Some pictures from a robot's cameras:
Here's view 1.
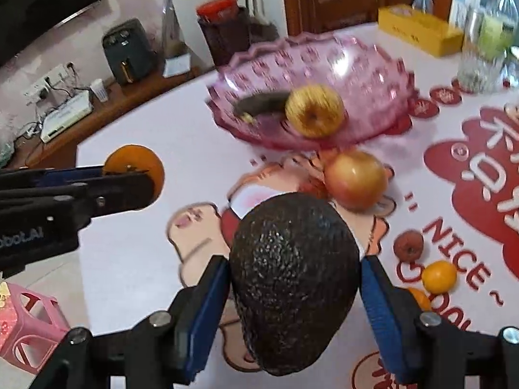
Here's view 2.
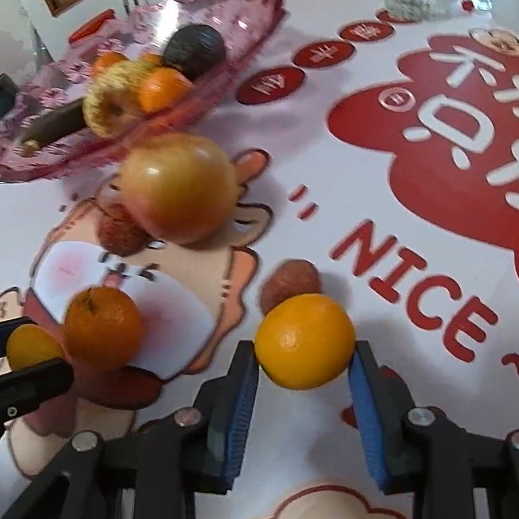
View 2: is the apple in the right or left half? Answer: Left.
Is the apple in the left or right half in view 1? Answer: Right.
